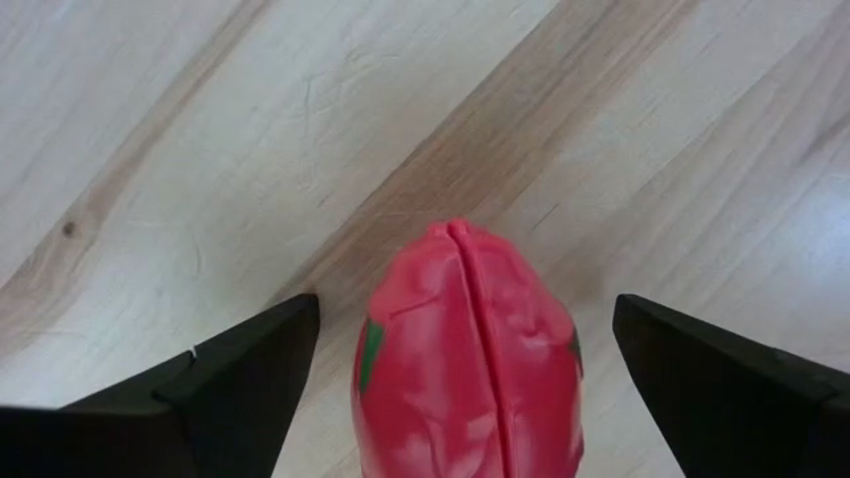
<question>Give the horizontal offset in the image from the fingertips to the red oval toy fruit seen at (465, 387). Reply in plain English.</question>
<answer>About 0.004 m to the left, I think.</answer>
